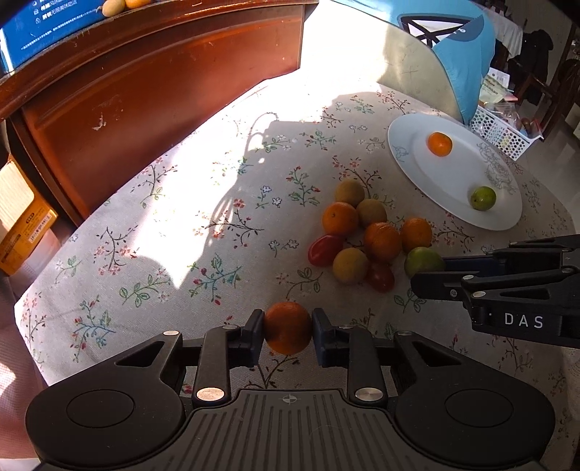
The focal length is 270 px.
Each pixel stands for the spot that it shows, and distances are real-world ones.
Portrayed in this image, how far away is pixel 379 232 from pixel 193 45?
0.903 feet

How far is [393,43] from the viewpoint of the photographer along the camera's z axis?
1.033 ft

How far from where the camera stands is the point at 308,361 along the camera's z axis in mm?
168

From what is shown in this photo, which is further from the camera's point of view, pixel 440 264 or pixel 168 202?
pixel 168 202

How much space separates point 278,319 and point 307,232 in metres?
0.104

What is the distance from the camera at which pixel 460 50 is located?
25.8cm

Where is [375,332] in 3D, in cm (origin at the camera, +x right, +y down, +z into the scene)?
(6.0, 5.9, 18.0)

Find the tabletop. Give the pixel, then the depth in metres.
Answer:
(152, 232), 0.215 metres

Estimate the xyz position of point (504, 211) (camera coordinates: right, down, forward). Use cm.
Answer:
(25.5, -4.7, 24.7)

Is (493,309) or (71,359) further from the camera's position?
(71,359)

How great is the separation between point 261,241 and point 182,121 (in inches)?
7.67

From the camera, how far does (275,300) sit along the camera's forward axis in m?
0.191

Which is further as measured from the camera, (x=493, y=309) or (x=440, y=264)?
(x=440, y=264)

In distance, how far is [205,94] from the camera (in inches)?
11.27

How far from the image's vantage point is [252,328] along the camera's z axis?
0.382 ft

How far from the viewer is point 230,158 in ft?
0.884

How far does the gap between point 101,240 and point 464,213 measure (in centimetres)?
35.6

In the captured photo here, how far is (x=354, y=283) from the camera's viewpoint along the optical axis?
0.616ft
